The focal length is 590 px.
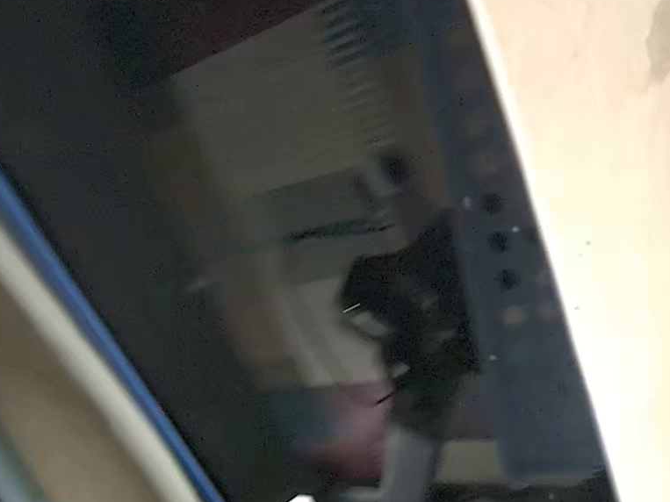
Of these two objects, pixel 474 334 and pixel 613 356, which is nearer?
pixel 474 334

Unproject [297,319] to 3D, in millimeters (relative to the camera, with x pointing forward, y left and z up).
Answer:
(85, 5, -9)

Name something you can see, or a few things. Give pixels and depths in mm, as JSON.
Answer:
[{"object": "gray-edged phone", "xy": [276, 290], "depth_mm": 84}]

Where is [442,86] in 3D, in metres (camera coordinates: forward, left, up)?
(0.094, -0.017, 0.023)

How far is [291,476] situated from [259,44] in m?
0.05

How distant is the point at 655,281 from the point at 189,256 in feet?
0.34

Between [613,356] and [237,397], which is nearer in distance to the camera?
[237,397]

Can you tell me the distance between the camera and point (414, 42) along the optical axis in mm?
92

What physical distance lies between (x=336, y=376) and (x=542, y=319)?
4.2 cm

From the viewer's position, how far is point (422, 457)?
94 millimetres

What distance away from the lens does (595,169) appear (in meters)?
0.12

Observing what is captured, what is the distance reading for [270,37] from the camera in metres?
0.08

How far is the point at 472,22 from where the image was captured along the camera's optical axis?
0.10m

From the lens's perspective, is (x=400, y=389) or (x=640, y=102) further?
(x=640, y=102)

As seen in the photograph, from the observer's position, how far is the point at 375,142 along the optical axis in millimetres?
90

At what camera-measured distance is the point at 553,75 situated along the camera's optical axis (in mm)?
113

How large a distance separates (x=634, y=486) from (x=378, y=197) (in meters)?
0.10

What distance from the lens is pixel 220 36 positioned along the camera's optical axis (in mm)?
82
